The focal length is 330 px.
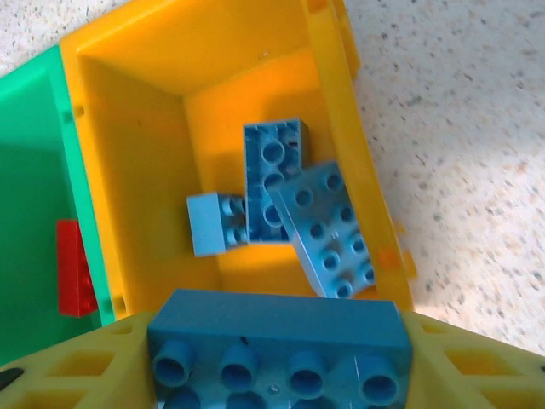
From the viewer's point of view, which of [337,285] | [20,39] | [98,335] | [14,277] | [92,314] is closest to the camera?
[98,335]

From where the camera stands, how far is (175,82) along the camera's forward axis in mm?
195

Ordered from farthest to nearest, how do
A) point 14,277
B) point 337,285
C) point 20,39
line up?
point 20,39, point 14,277, point 337,285

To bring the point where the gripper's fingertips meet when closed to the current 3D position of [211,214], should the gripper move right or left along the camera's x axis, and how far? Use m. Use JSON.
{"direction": "left", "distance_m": 0.034}

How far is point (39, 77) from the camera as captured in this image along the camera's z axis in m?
0.160

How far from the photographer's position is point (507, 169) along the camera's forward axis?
0.159m

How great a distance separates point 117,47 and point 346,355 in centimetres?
15.6

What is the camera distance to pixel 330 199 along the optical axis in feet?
0.490

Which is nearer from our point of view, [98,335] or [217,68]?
[98,335]

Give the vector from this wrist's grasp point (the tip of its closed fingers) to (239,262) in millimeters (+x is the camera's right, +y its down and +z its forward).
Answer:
(-23, -1, 114)

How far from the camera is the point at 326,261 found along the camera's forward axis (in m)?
0.154

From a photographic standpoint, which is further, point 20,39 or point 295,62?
point 20,39

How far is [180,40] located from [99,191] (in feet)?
0.261

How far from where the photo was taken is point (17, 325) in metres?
0.206

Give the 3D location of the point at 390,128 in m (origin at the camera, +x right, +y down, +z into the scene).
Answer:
(0.062, -0.042, 0.177)

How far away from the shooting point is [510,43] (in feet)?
0.511

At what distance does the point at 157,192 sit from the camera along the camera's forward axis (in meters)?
0.174

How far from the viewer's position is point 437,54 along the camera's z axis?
0.547 feet

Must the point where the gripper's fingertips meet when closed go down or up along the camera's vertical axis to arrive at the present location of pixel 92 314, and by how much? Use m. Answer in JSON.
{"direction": "down", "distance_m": 0.046}

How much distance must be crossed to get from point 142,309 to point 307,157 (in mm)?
111

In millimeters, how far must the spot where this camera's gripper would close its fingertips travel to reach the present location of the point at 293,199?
64

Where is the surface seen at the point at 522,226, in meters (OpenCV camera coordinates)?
(0.119, 0.009, 0.157)

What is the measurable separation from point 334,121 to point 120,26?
101 millimetres

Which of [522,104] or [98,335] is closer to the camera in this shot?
[98,335]

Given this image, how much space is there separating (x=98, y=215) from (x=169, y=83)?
0.298 ft

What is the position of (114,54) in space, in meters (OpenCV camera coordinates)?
(-0.074, -0.072, 0.154)

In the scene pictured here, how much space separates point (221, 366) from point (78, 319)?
223 mm
